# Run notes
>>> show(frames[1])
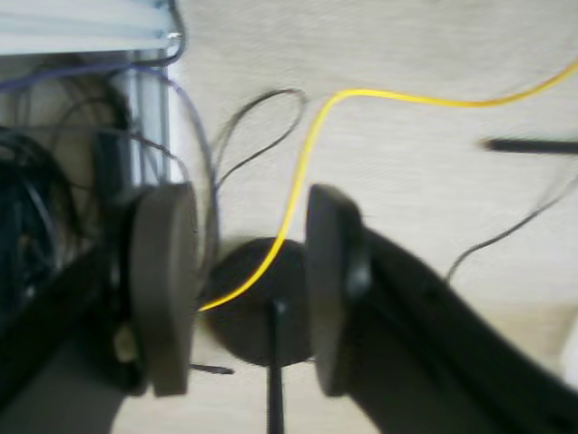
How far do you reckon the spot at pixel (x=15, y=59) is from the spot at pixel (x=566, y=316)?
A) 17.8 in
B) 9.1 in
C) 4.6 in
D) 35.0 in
D)

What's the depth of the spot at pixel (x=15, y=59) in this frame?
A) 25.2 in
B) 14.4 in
A)

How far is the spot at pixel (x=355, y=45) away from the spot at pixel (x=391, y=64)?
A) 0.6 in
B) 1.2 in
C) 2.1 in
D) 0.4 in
C)

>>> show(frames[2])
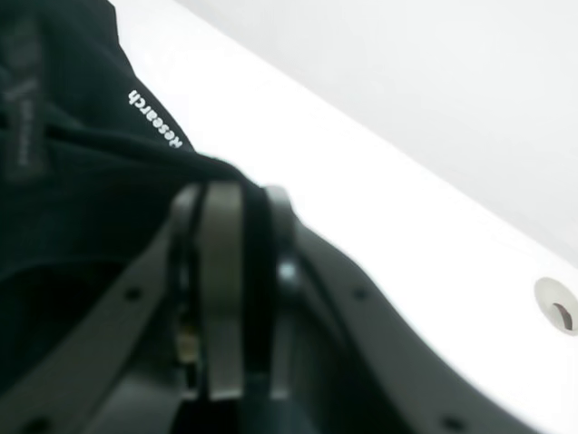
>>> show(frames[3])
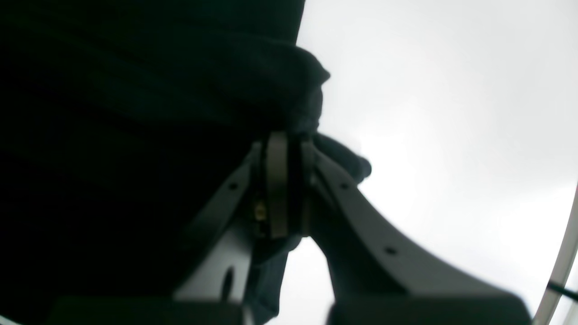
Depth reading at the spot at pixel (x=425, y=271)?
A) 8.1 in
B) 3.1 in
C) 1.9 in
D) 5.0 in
C)

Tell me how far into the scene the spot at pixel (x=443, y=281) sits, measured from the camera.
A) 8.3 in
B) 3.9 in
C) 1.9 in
C)

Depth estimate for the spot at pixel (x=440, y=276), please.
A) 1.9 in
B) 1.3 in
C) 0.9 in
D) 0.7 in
A)

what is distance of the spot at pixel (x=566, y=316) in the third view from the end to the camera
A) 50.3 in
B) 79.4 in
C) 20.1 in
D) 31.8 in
D)

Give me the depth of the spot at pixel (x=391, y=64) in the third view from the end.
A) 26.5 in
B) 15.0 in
A)

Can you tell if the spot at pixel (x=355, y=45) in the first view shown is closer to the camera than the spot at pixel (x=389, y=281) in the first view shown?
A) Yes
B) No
B)

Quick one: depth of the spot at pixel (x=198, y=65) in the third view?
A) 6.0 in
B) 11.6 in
A)

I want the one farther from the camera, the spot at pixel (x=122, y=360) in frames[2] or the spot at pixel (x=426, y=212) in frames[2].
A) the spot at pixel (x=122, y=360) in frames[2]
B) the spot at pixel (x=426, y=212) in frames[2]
B)

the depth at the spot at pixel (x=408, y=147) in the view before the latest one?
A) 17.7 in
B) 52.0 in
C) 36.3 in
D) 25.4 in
D)

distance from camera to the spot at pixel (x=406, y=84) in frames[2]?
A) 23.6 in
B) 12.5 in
A)

